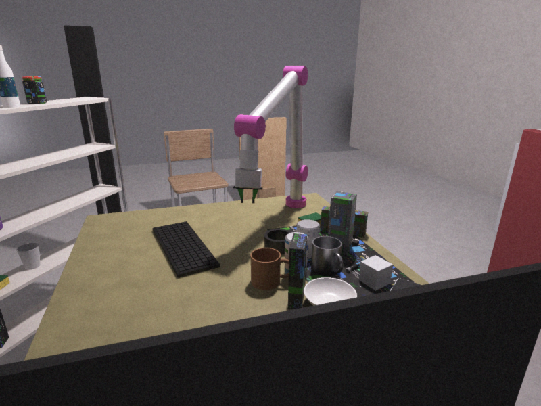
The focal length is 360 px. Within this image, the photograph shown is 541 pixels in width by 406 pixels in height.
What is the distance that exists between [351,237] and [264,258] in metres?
0.327

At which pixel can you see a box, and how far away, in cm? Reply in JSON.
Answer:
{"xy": [343, 218], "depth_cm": 114.0}

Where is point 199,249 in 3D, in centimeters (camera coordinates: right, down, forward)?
(-23.2, 15.1, 117.9)

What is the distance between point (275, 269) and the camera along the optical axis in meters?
0.988

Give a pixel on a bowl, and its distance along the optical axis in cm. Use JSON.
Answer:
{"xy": [328, 291], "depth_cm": 98.1}

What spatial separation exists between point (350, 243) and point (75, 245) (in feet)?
3.051

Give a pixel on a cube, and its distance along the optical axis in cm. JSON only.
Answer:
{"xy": [375, 272], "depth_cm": 98.4}

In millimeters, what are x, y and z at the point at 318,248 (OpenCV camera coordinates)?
(139, 131, 1042)

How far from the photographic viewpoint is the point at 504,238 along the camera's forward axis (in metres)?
2.203

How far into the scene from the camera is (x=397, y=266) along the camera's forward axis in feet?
3.661

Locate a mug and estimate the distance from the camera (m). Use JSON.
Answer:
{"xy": [326, 258], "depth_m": 1.041}

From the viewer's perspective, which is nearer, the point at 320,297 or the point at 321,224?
the point at 320,297

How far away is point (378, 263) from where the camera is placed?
3.320 ft

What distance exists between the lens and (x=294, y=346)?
0.560 m

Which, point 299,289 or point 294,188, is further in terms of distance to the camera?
point 294,188

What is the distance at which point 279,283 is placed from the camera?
1.027 meters

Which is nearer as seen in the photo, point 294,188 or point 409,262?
point 294,188

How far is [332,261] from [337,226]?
0.491 feet

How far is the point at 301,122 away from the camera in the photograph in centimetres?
143.0

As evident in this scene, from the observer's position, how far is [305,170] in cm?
152.3

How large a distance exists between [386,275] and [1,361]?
1935mm
